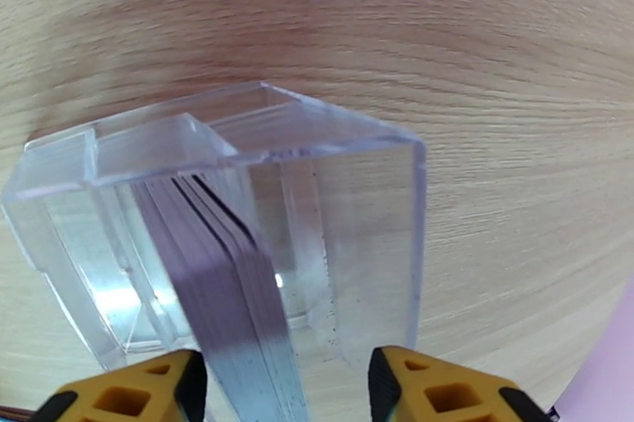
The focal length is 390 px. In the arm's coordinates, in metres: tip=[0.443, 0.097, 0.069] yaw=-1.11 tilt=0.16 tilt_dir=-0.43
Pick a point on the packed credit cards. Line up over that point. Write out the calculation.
Packed credit cards: pixel (225, 291)
Going straight down, the gripper lands at: (268, 250)
Error right in the picture ≈ -0.013 m
Error up in the picture ≈ 0.029 m, ignoring height (the point only appears below the landing spot because of the viewpoint)
Picture right, in the arm's axes = (cos(yaw), sin(yaw)) = (cos(-1.11), sin(-1.11)) = (0.445, -0.896)
Picture up, in the arm's axes = (-sin(yaw), cos(yaw)) = (0.896, 0.445)
Move = error right × picture right + error up × picture up = -0.013 × (0.445, -0.896) + 0.029 × (0.896, 0.445) = (0.020, 0.025) m
Target = tip + move = (0.443, 0.097) + (0.020, 0.025) = (0.463, 0.122) m
Length of the move = √(0.020² + 0.025²) = 0.032 m
Lined up already (within 0.02 m)? 0.032 ≥ 0.02, so no
